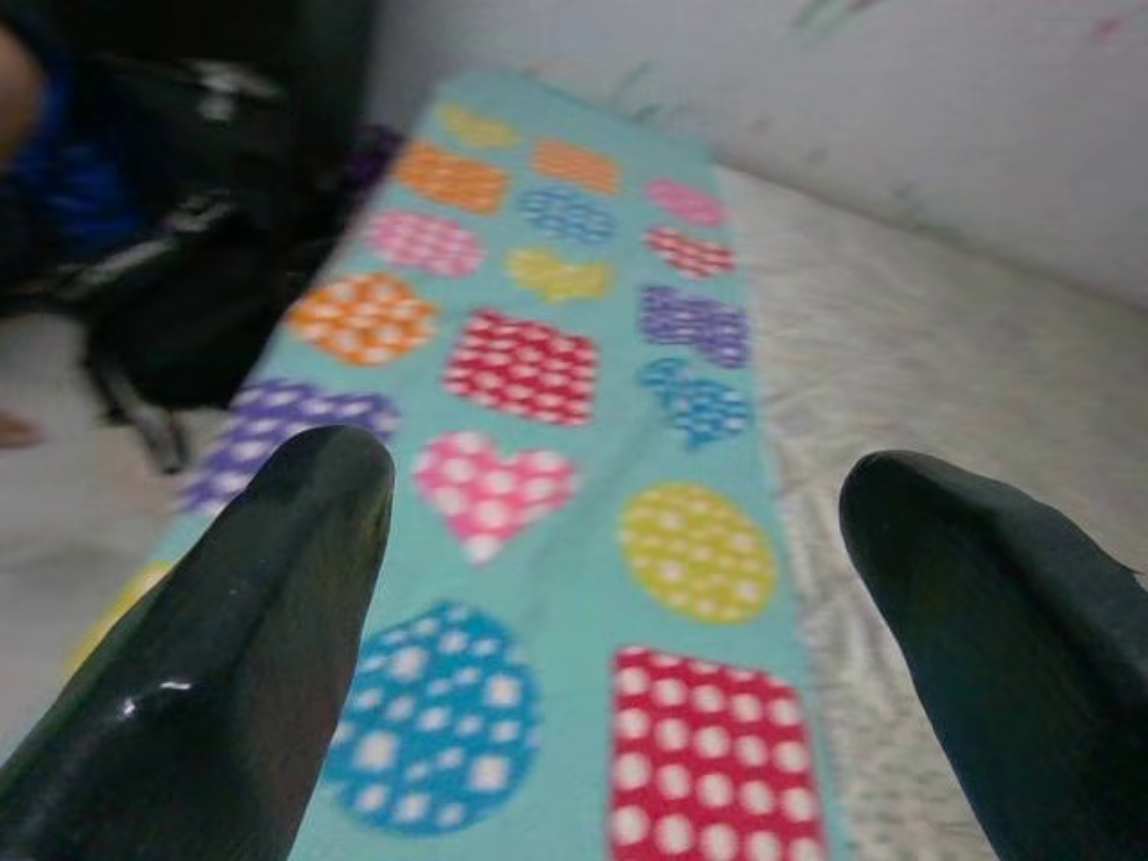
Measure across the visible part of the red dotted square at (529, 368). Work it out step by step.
Physical size: about 13.6 cm
Edge pixels: (454, 349), (593, 385)
Apparent size = sqrt((593 - 454)^2 + (385 - 349)^2) = 144 px
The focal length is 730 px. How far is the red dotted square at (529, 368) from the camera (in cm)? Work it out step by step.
Depth = focal length * physical size / apparent size = 730 * 13.6 / 144 = 68.9 cm
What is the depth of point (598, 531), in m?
0.573
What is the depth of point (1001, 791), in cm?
7.0
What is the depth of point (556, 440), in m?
0.636
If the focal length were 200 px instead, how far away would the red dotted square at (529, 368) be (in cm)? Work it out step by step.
Depth = focal length * physical size / apparent size = 200 * 13.6 / 144 = 18.9 cm
